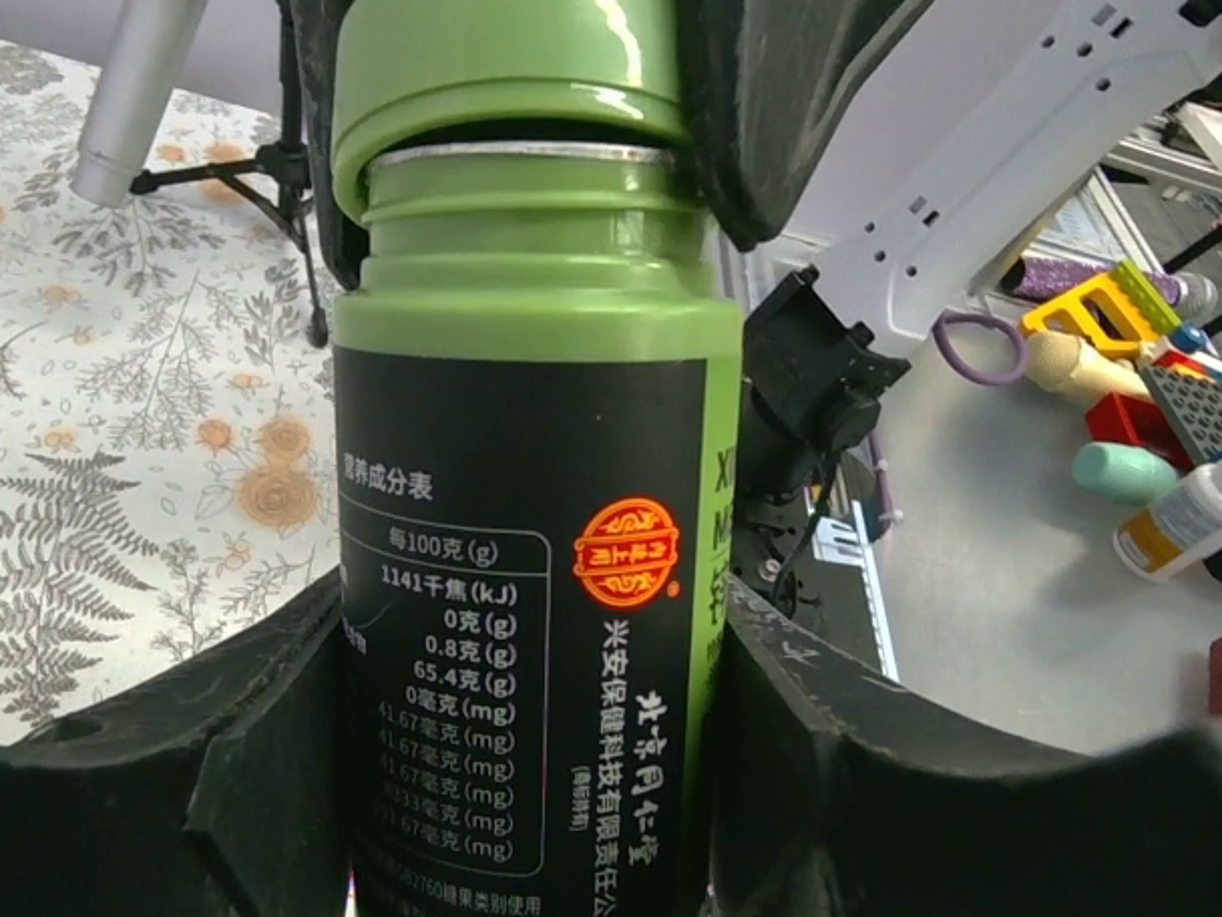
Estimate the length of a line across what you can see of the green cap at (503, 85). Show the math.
Real size: about 3.6 cm
Edges: (336, 99), (675, 71)
Size in the image = sqrt((675 - 336)^2 + (99 - 71)^2) = 340 px
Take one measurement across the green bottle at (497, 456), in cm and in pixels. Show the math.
Real size: about 4.4 cm
Edges: (338, 456), (732, 456)
Size in the image = 732 - 338 = 394 px
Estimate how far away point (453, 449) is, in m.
0.088
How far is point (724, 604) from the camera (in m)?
0.115
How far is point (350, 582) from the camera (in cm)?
10.2
